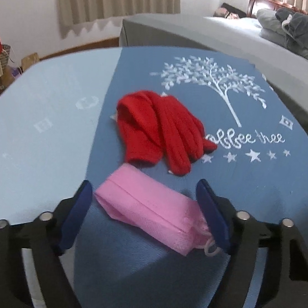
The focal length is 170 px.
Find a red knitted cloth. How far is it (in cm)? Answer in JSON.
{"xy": [161, 131], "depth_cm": 15.7}
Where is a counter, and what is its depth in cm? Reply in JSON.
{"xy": [5, 169], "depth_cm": 14.3}
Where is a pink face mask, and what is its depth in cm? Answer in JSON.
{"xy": [152, 214], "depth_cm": 10.3}
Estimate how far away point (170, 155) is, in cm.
14.7
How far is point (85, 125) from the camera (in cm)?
19.1
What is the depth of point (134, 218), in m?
0.103
